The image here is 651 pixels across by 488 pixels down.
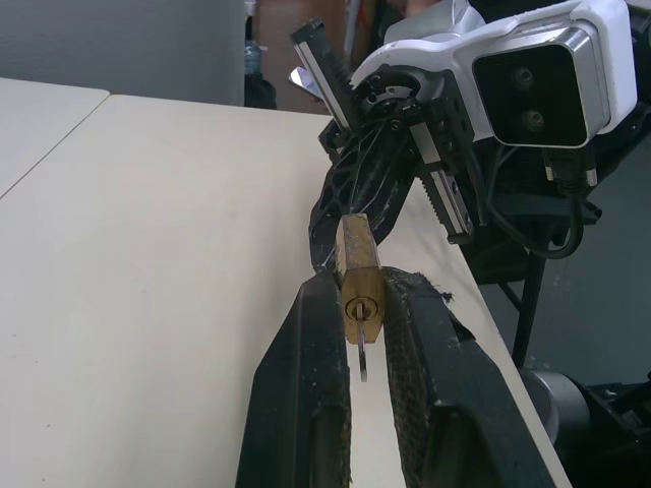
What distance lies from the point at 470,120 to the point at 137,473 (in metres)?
0.21

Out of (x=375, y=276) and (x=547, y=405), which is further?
(x=547, y=405)

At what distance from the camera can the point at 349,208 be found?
0.15 meters

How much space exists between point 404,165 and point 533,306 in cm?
80.6

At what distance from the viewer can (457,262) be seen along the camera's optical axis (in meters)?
0.33

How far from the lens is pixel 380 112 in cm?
16.0

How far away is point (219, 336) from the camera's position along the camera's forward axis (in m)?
0.24

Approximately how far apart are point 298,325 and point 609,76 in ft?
0.43

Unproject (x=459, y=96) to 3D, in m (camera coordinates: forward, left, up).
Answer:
(0.159, -0.053, 0.060)

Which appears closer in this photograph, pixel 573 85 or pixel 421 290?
pixel 421 290

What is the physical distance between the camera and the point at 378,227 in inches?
6.15

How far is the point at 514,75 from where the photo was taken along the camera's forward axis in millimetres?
140

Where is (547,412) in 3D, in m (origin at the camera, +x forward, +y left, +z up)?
(0.370, -0.208, -0.156)

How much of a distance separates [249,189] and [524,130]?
0.868 ft

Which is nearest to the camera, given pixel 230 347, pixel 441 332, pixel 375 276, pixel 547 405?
pixel 441 332

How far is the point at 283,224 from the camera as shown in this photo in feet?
1.10

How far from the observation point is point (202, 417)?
0.667ft

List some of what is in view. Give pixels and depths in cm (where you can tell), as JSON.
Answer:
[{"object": "brass padlock", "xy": [357, 273], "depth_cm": 9.4}, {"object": "thin key", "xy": [362, 362]}]
